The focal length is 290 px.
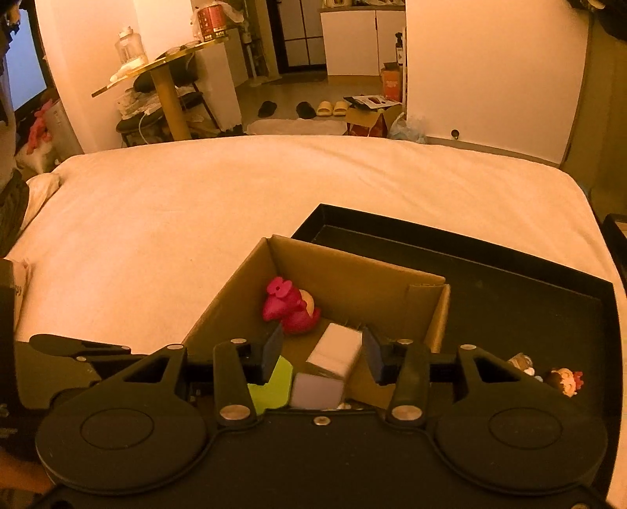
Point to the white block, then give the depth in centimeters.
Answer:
(334, 350), 23.9 centimeters

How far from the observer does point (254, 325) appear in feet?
0.81

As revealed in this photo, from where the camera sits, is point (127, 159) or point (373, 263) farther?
point (127, 159)

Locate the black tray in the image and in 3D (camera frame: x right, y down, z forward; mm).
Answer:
(510, 293), at (215, 41, 283)

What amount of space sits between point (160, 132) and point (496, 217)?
5.161ft

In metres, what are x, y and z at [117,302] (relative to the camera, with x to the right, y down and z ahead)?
(-0.292, 0.063, 0.341)

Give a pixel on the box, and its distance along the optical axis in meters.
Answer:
(352, 274), 0.229 meters

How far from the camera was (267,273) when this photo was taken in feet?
0.83

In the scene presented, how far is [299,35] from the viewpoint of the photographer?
8.170 ft

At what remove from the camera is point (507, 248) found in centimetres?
29.1

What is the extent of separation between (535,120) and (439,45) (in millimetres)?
619

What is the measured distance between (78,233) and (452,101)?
5.149 feet

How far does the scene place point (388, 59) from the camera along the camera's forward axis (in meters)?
2.07

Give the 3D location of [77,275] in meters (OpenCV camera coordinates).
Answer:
(-0.447, 0.032, 0.395)

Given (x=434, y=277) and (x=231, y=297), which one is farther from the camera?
(x=231, y=297)

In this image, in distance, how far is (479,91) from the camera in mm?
1102

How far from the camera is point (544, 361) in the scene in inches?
8.75

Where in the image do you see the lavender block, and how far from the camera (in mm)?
(317, 390), 195 mm

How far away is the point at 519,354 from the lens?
217 millimetres

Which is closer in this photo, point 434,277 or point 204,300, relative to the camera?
point 434,277

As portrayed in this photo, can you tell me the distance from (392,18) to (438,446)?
2.70 metres
